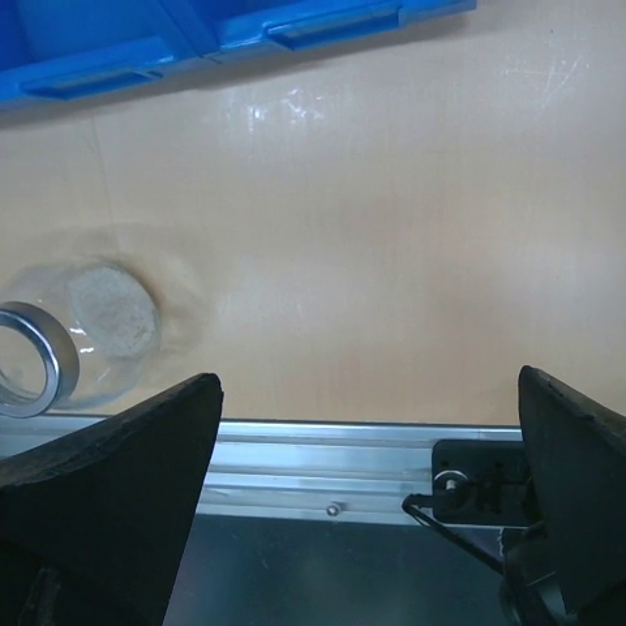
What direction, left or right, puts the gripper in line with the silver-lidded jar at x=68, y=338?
left

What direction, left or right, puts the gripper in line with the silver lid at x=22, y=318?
left

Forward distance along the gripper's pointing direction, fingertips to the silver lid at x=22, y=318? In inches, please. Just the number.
4.0

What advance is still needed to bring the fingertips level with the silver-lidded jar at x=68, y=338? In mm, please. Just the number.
102

